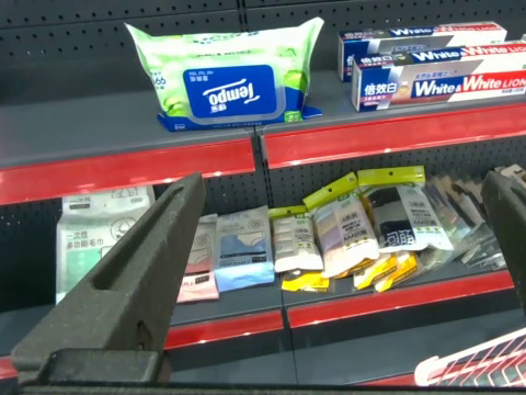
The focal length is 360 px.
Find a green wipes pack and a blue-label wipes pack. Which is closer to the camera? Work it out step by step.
Green wipes pack: at (230, 77), depth ≈ 39.0 cm
Blue-label wipes pack: at (244, 258), depth ≈ 75.7 cm
Compare the depths: 39.0 < 75.7
Closer to the camera: green wipes pack
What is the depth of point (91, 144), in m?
0.422
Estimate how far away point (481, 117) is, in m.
0.454
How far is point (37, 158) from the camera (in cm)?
40.9
